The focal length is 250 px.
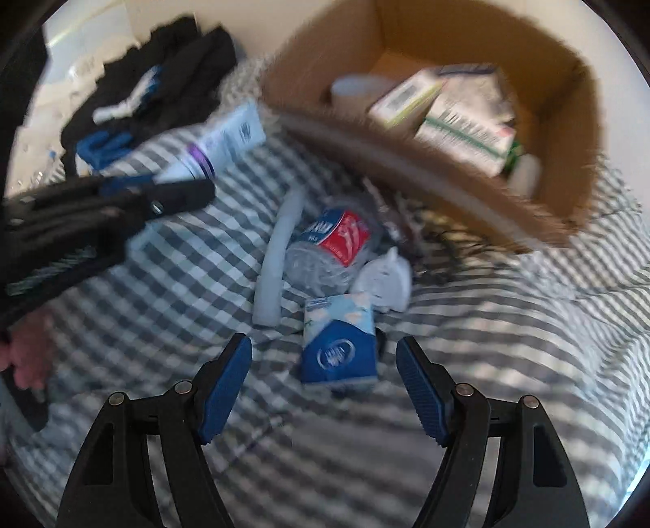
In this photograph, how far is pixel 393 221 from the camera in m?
0.219

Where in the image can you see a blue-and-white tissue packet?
(337, 349)

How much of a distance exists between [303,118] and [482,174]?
0.446 ft

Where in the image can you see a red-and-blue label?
[328,244]

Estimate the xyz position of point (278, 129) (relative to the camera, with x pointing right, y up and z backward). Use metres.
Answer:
(-0.049, 0.149, -0.225)

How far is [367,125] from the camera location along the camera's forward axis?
0.138m

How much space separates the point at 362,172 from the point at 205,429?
228 mm

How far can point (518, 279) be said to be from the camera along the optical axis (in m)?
0.156

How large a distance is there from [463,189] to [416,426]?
0.479 feet

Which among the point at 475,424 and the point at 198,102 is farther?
the point at 198,102

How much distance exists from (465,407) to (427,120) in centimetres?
19.8

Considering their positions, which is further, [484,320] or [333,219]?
[333,219]

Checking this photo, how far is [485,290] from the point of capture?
15.1 cm

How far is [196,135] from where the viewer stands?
0.624 feet

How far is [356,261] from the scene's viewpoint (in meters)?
0.196

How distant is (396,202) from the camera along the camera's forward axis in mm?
224

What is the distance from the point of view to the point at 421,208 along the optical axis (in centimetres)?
22.3

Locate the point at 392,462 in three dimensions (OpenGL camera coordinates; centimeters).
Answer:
(3.3, -9.2, -9.3)
